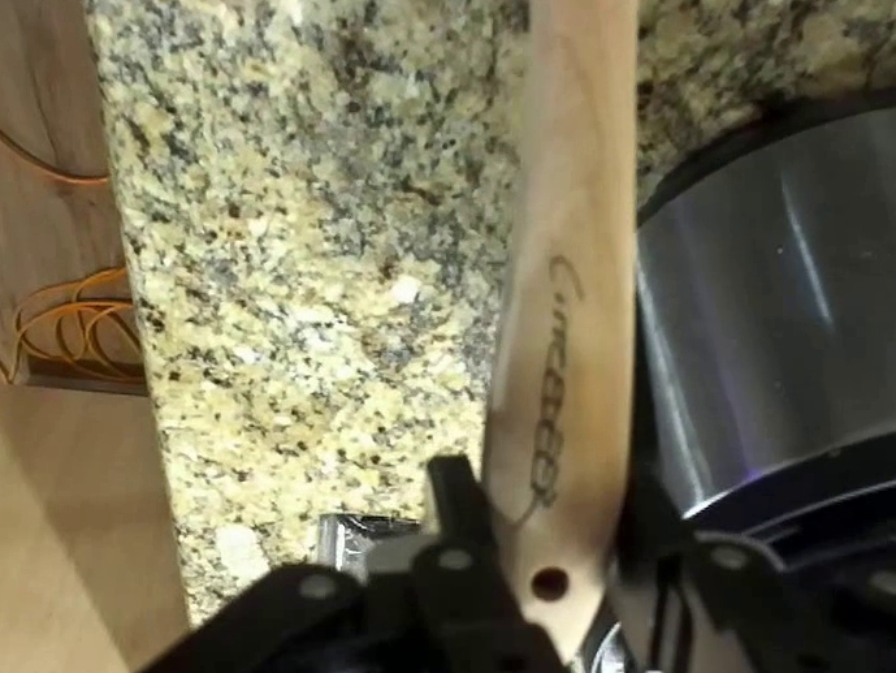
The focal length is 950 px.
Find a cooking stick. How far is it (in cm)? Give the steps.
Location: (574, 288)
Opposite edges: (506, 307), (633, 314)
Span in the image = √((633 - 506)² + (314 - 307)²) = 127 px
Real span ≈ 2.0 cm
Depth = focal length · real span / span in the image = 950 · 2.0 / 127 = 15.0 cm
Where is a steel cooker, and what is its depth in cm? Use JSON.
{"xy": [849, 288], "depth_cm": 27.9}
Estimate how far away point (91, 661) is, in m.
1.345
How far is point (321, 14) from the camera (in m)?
0.355
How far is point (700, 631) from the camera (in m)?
0.119
